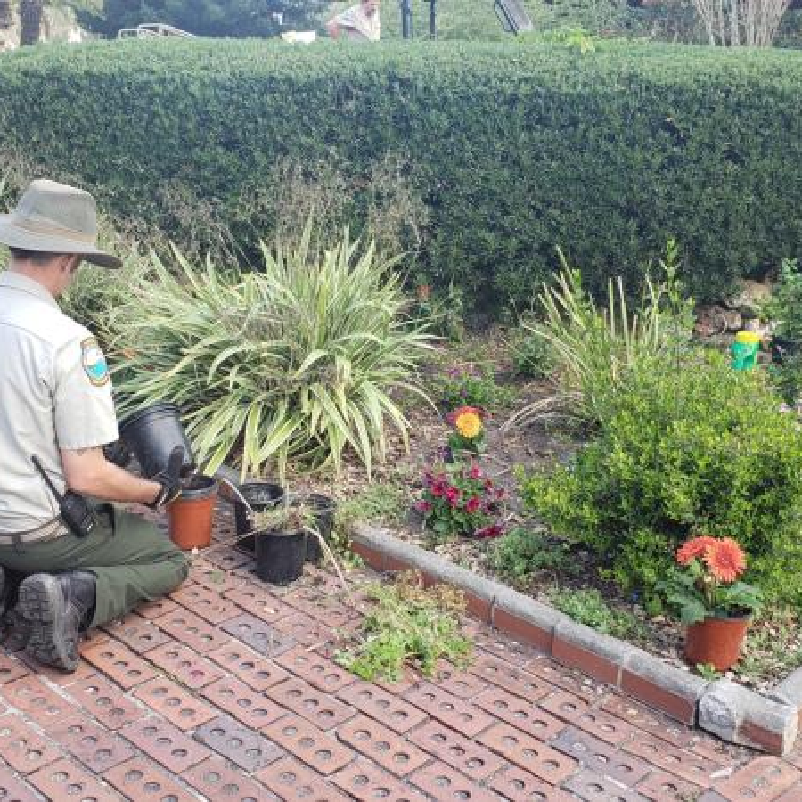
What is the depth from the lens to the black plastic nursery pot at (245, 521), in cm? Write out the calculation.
Opposite edges: (277, 483), (238, 547)
True span across the view: about 30.9 cm
Span in the image = sqrt((277 - 238)^2 + (547 - 483)^2) = 75 px
Focal length: about 1100 px
Distance = focal length * true span / span in the image = 1100 * 30.9 / 75 = 453.2 cm
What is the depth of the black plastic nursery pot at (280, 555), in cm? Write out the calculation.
Opposite edges: (253, 557), (307, 557)
True span across the view: about 21.1 cm
Span in the image = 307 - 253 = 54 px
Distance = focal length * true span / span in the image = 1100 * 21.1 / 54 = 429.8 cm
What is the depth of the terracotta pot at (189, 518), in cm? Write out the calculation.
Opposite edges: (196, 475), (186, 551)
True span across the view: about 31.4 cm
Span in the image = sqrt((196 - 186)^2 + (551 - 475)^2) = 77 px
Distance = focal length * true span / span in the image = 1100 * 31.4 / 77 = 448.6 cm
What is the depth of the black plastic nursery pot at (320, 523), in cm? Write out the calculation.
Opposite edges: (312, 492), (315, 562)
True span across the view: about 28.4 cm
Span in the image = sqrt((315 - 312)^2 + (562 - 492)^2) = 70 px
Distance = focal length * true span / span in the image = 1100 * 28.4 / 70 = 446.3 cm
